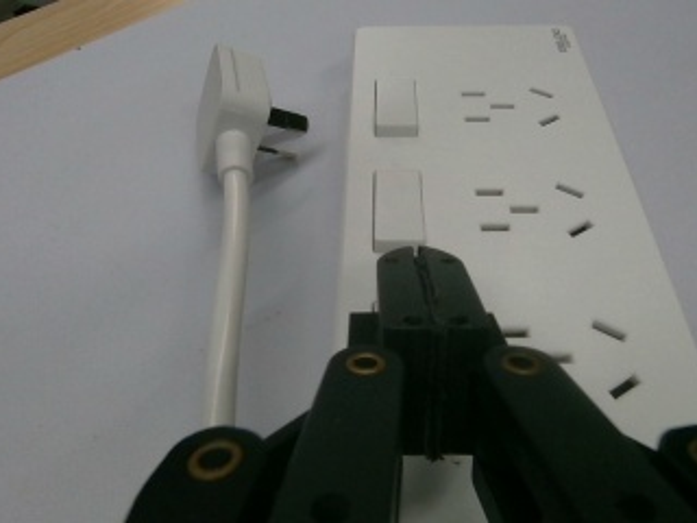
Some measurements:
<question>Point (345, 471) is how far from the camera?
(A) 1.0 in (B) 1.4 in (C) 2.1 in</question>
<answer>C</answer>
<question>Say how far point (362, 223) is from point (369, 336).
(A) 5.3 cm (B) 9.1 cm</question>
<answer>A</answer>
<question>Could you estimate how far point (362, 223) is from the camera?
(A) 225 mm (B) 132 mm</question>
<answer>B</answer>
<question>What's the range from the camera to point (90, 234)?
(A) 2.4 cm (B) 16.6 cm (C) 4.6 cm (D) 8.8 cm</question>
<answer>B</answer>
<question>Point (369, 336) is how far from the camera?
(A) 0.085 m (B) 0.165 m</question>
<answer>A</answer>
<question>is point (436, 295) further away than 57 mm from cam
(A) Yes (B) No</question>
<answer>A</answer>
